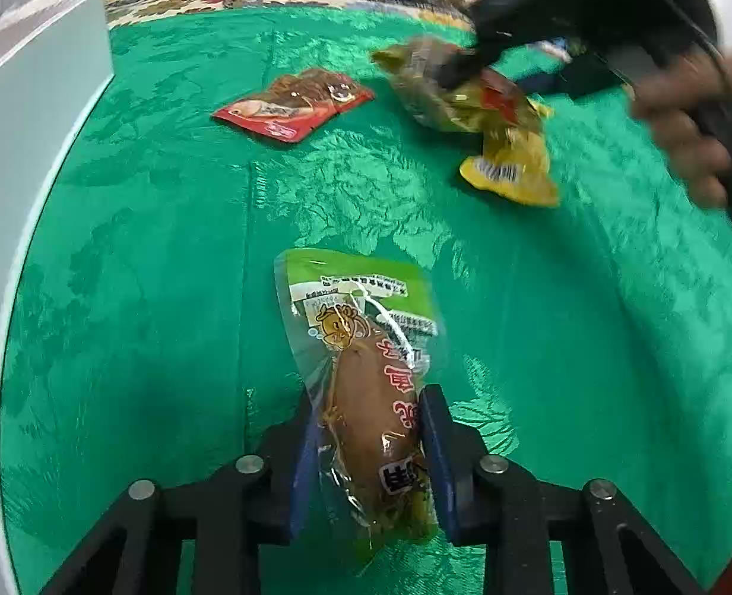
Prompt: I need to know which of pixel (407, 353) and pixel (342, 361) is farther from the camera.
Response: pixel (407, 353)

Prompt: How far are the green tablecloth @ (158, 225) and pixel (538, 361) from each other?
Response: about 19.9 centimetres

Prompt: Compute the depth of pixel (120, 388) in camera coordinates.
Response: about 11.9 centimetres

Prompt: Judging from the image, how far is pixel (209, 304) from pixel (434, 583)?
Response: about 14.3 centimetres

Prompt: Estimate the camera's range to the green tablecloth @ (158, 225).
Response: about 16.1 centimetres

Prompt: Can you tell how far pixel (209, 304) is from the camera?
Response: about 14.5 centimetres

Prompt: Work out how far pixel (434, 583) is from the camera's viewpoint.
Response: about 10.2 centimetres

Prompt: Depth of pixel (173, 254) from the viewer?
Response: about 15.5 centimetres

